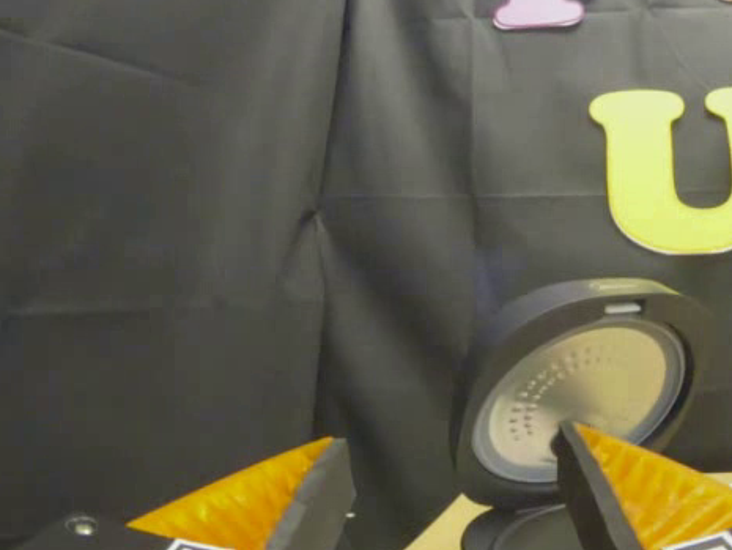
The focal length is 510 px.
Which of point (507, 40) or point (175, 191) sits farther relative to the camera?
point (507, 40)

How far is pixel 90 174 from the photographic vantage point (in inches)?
25.95

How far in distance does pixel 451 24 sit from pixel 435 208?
0.483 meters

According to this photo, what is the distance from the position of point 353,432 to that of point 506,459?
636mm

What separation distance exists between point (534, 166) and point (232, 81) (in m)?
0.610

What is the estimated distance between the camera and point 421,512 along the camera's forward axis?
106.0cm

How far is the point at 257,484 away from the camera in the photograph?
133 mm

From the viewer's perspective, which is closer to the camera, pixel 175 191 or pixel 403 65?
pixel 175 191

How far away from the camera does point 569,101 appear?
0.856 metres

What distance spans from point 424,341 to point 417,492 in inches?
16.48

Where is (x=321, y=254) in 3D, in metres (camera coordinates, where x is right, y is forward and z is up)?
(-0.095, 1.079, 0.048)

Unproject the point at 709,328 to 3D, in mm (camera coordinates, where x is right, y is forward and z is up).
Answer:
(319, 398, -73)

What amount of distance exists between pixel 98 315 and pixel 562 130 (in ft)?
2.905

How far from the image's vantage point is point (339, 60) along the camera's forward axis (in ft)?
3.589

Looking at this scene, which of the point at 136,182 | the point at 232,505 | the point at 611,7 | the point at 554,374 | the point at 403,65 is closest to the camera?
the point at 232,505

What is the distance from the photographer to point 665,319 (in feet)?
1.276

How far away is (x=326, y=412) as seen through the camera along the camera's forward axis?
3.541ft

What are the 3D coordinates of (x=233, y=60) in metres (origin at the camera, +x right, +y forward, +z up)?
(-0.272, 0.867, 0.451)

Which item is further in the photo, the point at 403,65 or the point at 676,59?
the point at 403,65

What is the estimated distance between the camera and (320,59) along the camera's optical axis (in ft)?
3.424

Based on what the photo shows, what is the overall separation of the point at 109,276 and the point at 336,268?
48.8cm

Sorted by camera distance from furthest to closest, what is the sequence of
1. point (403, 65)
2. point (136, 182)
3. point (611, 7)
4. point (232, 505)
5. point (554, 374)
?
point (403, 65) > point (611, 7) > point (136, 182) > point (554, 374) > point (232, 505)

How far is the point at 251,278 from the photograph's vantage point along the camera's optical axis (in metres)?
0.922
